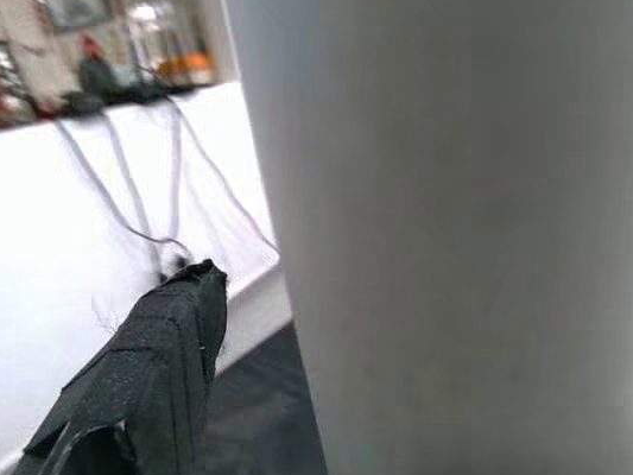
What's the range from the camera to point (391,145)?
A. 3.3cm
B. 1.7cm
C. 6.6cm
A.
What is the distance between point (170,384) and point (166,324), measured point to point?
1.0cm.
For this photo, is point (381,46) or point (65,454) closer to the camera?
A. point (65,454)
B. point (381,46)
B.
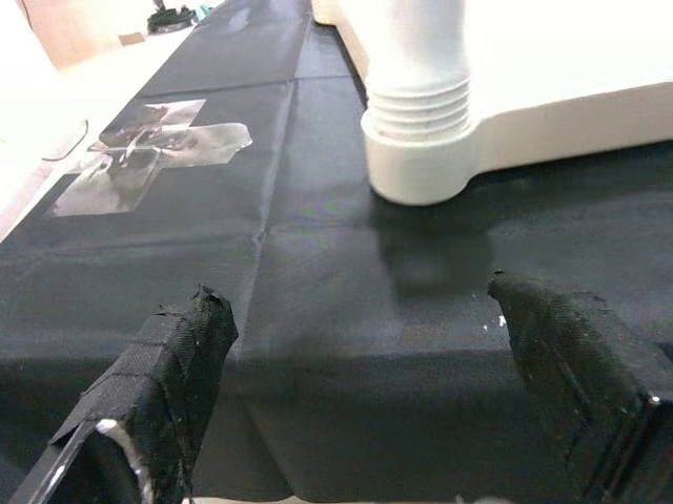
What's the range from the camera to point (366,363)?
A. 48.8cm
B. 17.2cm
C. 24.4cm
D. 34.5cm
B.
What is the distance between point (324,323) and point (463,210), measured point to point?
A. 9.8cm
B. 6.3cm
A.
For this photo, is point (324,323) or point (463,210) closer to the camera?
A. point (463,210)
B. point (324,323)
B.
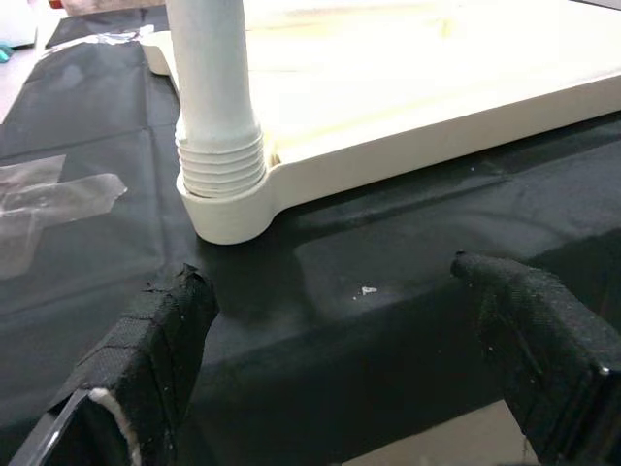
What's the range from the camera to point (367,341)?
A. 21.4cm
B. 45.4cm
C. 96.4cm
A.
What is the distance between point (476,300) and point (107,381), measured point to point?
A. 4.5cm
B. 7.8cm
B.
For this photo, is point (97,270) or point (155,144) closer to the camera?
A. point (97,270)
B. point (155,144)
A.
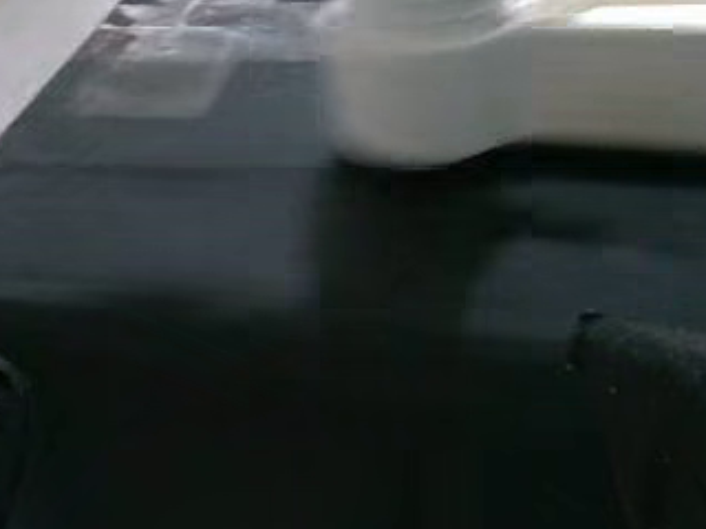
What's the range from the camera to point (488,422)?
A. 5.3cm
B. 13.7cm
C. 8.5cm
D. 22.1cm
D.
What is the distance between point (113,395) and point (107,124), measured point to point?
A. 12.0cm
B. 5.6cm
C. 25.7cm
A.
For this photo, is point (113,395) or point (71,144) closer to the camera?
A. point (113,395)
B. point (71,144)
A.
